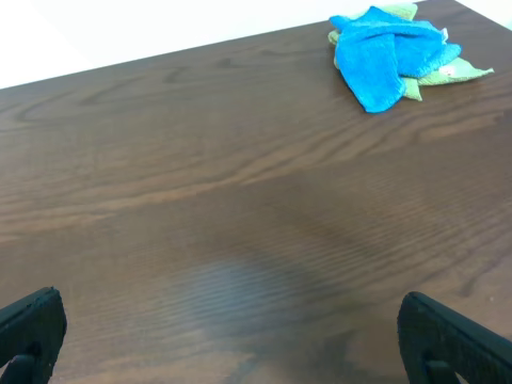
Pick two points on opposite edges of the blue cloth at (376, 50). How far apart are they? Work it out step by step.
True span ~ 12.8 cm
Edges: (342, 76), (415, 21)
Span in the image = sqrt((415 - 342)**2 + (76 - 21)**2) = 91 px
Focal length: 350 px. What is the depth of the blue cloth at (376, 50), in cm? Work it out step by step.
Distance = focal length * true span / span in the image = 350 * 12.8 / 91 = 49.2 cm
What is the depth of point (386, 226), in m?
0.338
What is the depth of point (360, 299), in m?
0.294
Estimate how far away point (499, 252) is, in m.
0.308
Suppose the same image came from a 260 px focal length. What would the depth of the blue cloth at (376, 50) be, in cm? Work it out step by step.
Distance = focal length * true span / span in the image = 260 * 12.8 / 91 = 36.6 cm
